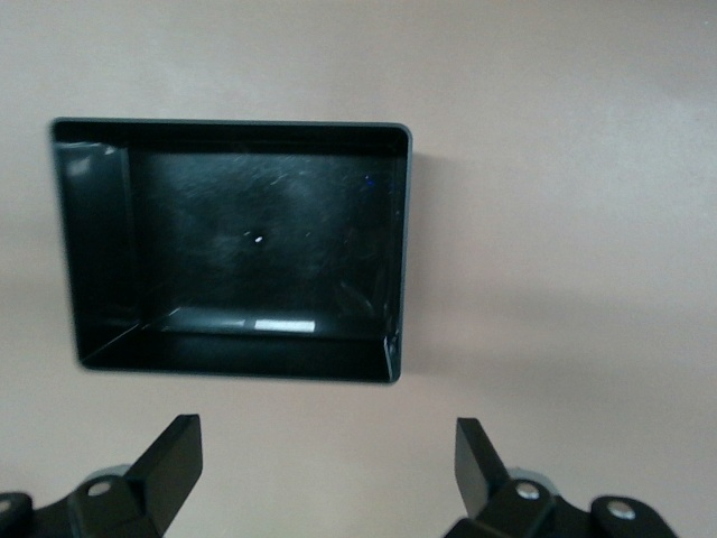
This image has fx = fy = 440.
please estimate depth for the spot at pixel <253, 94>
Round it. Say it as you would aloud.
Forty-six centimetres.
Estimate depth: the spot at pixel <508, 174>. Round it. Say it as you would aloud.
Forty-six centimetres.
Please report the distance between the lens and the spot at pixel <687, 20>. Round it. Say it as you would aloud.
Forty-three centimetres.
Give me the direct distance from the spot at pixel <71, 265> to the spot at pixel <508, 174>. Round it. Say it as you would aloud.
Forty-five centimetres.
